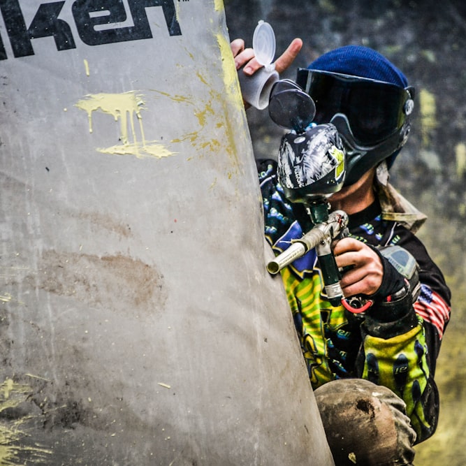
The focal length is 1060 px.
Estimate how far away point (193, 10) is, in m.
1.56
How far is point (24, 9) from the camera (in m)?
1.49
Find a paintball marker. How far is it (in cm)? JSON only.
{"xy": [309, 180], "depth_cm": 190.0}
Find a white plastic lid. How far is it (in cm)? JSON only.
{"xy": [264, 43], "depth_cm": 191.3}
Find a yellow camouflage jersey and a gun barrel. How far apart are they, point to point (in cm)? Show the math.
Yellow camouflage jersey: at (369, 330), depth ≈ 207.8 cm
Gun barrel: at (309, 242), depth ≈ 177.5 cm
Gap in the image plane ≈ 20.4 cm
Depth gap = 207.8 - 177.5 = 30.3 cm
Total distance = √(gap in the image plane² + depth gap²) = √(20.4² + 30.3²) = 36.5 cm
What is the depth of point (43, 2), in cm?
149.8
